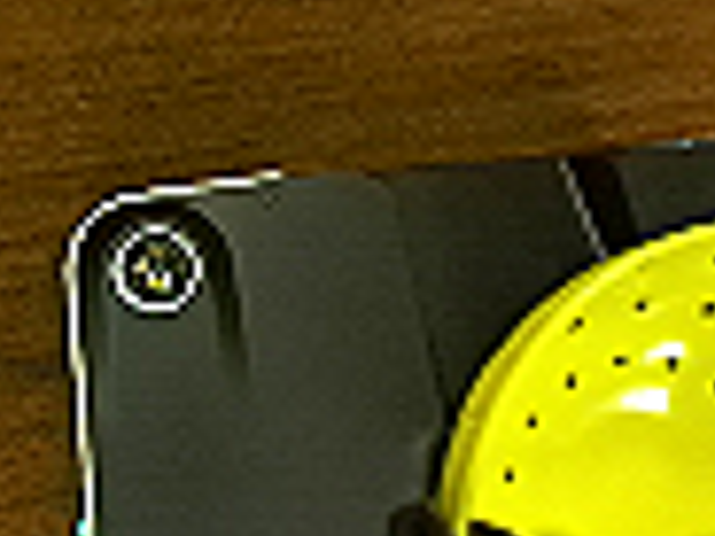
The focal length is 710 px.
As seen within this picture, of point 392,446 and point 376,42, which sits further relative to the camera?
point 376,42

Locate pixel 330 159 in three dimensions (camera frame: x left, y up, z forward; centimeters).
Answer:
(3.3, 12.9, 82.9)

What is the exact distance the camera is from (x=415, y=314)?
0.495 metres

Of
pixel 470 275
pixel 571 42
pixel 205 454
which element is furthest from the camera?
pixel 571 42

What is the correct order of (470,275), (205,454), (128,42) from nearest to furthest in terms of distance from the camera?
1. (205,454)
2. (470,275)
3. (128,42)

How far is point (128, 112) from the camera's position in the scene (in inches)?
29.11

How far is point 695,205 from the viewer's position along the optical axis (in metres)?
0.599

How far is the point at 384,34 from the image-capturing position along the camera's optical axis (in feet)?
2.734

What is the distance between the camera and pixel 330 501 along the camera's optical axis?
0.449 metres

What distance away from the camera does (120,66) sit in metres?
0.742

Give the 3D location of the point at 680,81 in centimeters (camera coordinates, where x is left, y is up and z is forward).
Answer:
(-41.9, 24.4, 93.2)

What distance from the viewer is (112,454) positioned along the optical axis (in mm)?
424

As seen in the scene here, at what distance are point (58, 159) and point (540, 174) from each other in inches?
18.95

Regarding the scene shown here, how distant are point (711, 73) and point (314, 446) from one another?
788 millimetres

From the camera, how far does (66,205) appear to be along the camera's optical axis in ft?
2.433

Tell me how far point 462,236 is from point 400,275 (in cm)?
10.4

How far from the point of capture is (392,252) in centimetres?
50.2

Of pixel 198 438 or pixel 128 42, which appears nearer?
pixel 198 438

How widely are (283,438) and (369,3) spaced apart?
57.0 centimetres

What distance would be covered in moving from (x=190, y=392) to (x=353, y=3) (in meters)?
0.555

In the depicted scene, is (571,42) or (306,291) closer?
(306,291)

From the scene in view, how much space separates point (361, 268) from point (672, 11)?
2.238ft

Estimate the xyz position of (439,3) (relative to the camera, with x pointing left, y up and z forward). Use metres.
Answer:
(-0.099, 0.324, 0.856)
